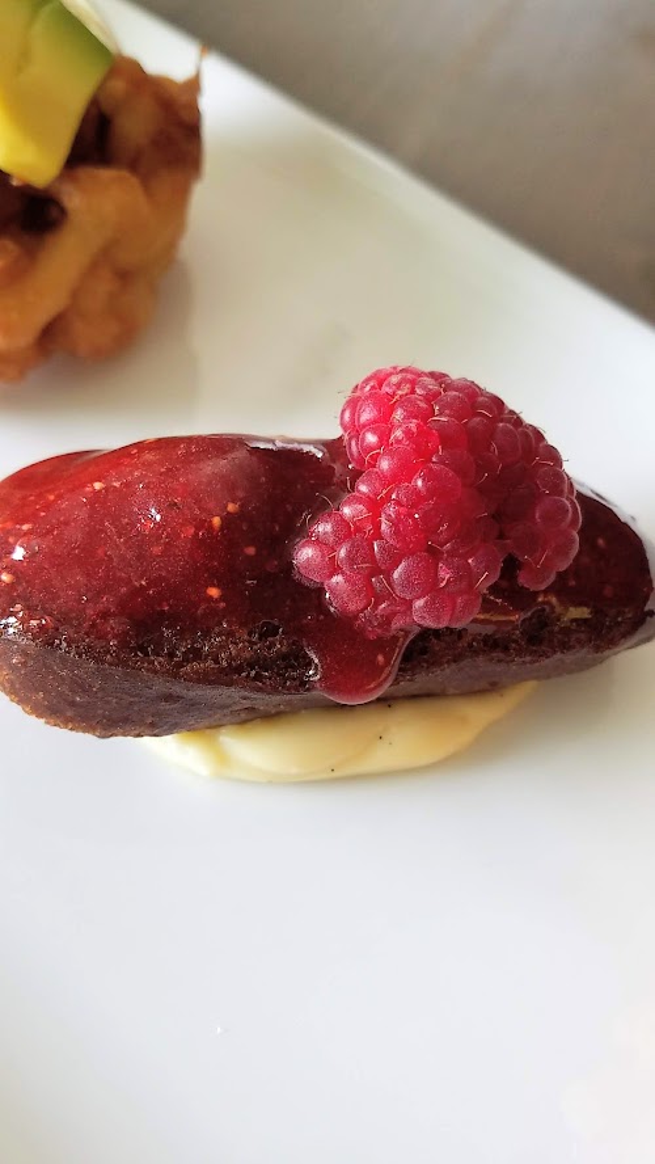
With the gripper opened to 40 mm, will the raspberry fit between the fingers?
yes

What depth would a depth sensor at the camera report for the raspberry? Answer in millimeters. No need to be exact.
~107 mm

